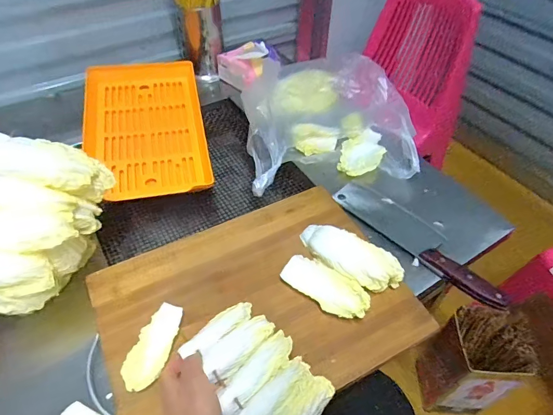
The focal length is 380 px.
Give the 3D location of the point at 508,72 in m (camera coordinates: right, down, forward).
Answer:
(0.728, -0.425, 1.191)

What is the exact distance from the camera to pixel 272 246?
559mm

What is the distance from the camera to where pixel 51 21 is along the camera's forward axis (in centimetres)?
78.7

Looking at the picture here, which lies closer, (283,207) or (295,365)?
(295,365)

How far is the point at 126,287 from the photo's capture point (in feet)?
1.656

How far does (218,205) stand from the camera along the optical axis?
67.4cm

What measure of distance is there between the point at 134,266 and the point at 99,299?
0.200ft

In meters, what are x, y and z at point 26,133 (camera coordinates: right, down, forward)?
(-0.549, -0.163, 0.832)

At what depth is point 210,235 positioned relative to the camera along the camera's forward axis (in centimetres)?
55.7

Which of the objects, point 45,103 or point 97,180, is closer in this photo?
point 97,180

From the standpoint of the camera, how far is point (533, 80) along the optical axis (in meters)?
1.095

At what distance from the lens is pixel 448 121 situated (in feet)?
3.390

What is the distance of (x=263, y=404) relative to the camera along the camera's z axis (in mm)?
386

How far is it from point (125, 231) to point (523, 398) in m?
0.862

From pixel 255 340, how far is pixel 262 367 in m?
0.034

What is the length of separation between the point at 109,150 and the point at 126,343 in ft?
1.271

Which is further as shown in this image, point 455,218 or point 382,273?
point 455,218

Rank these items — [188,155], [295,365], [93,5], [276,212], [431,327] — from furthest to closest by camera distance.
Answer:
[93,5]
[188,155]
[276,212]
[431,327]
[295,365]

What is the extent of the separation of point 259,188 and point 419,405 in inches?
26.91

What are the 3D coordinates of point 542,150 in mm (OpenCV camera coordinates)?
(889, -190, 1264)

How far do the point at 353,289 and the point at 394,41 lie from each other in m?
0.847

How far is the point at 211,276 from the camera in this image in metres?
0.530

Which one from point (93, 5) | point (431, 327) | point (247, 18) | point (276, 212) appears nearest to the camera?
point (431, 327)
